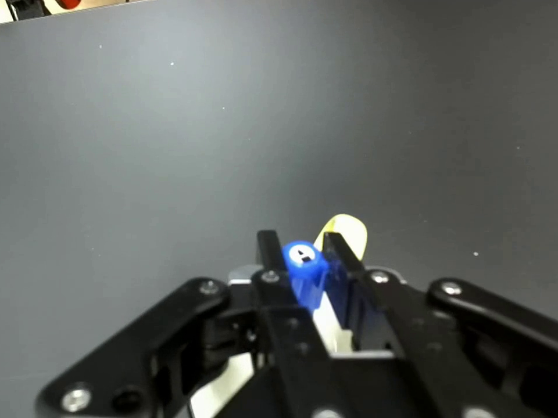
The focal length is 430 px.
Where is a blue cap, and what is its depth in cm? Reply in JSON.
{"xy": [307, 266], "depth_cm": 14.9}
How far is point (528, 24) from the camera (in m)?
0.290
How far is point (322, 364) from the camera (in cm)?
8.3
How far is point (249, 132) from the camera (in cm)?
28.7
